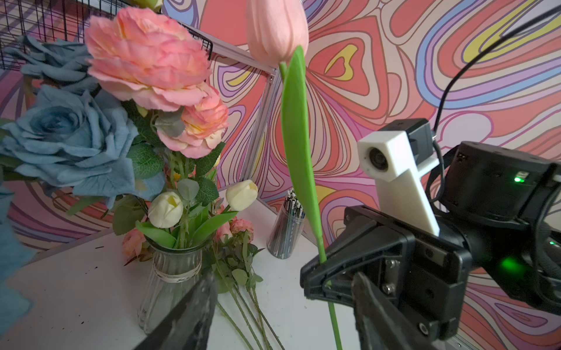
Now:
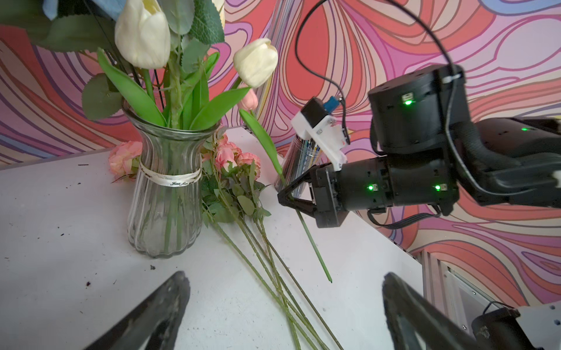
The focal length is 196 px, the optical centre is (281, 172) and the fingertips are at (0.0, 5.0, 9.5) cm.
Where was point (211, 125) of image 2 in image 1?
[209, 236]
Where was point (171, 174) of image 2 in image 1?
[177, 273]
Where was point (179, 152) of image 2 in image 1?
[184, 257]
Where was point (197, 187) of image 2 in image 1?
[198, 273]
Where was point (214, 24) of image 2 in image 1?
[212, 191]
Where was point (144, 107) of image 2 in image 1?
[161, 237]
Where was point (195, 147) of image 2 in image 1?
[196, 252]
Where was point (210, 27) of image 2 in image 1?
[209, 194]
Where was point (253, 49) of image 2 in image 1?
[240, 190]
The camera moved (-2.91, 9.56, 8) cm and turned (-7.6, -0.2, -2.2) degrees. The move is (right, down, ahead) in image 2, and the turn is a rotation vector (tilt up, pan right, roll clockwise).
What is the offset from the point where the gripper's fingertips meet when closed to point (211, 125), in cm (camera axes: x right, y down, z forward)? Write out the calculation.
Same point in image 1: (209, 236)
Lens distortion: small, but non-square pixels can throw off triangulation
Estimated depth ≈ 22.1 cm
Right of the camera ≈ -7.9 cm
Down from the camera ≈ -4.9 cm
Offset = (right, down, depth) - fingertips = (-7.9, -4.9, 22.1) - (0.0, 5.0, 9.5) = (-7.9, -9.9, 12.6) cm
Is that point where the fingertips would close? no
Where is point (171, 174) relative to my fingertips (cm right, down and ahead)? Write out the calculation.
Same point in image 1: (177, 273)
Lens distortion: small, but non-square pixels can throw off triangulation
Estimated depth ≈ 23.6 cm
Right of the camera = (x - centre x) · depth / focal length = (171 - 281) · 23.6 / 196 = -13.2 cm
Down from the camera = (y - centre y) · depth / focal length = (174 - 172) · 23.6 / 196 = 0.2 cm
Offset = (right, down, depth) - fingertips = (-13.2, 0.2, 23.6) - (0.0, 5.0, 9.5) = (-13.2, -4.8, 14.1) cm
Is that point where the fingertips would close? no
